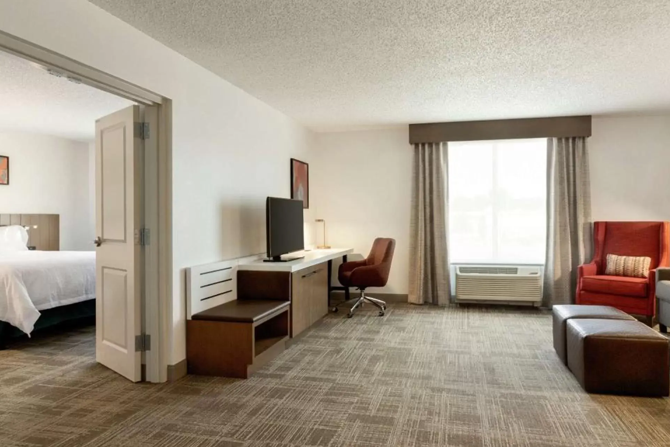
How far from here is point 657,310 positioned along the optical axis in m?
4.54

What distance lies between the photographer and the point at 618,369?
2.91 metres

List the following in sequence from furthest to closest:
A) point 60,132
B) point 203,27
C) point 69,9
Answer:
1. point 60,132
2. point 203,27
3. point 69,9

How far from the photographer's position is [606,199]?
220 inches

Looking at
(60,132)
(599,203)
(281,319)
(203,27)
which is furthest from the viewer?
(60,132)

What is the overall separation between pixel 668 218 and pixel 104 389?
20.5 feet

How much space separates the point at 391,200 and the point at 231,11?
13.2ft

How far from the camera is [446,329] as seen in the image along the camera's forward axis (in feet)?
15.4

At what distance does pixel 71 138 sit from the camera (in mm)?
7424

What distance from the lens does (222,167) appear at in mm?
4035

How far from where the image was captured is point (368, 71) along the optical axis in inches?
151

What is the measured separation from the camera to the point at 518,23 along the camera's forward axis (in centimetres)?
282

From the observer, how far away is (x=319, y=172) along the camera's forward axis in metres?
6.64

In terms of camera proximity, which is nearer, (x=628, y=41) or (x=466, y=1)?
(x=466, y=1)

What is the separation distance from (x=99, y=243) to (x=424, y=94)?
3245 mm

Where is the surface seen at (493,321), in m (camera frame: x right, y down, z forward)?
(1.81, 1.11, 5.07)

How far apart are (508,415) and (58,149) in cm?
748

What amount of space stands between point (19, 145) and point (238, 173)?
4436 mm

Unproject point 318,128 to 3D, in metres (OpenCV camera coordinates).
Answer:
(-0.22, -1.34, 6.38)

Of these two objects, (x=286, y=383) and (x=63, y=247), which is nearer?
(x=286, y=383)

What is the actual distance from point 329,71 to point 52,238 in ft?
18.4

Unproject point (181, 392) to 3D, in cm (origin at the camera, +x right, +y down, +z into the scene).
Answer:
(-103, 115, 313)
